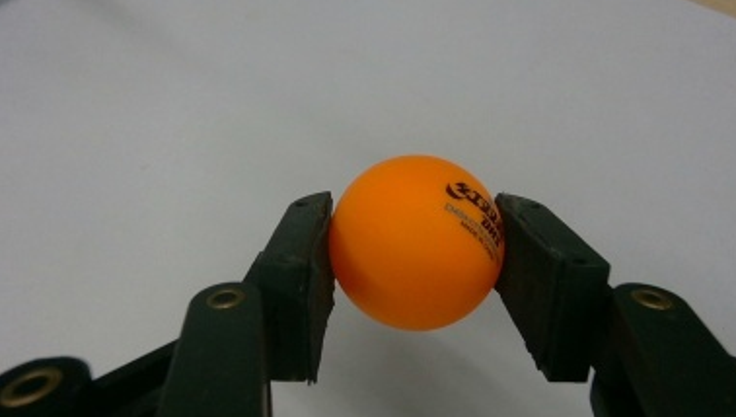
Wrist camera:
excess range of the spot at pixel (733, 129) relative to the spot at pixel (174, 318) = 1.2 inches
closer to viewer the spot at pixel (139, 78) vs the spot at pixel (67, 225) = the spot at pixel (67, 225)
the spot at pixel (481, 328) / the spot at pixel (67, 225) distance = 6.5 inches
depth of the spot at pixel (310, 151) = 7.2 inches
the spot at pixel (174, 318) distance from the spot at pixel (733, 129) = 9.7 inches
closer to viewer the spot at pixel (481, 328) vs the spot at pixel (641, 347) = the spot at pixel (641, 347)
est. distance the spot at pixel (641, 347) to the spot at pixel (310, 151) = 5.8 inches
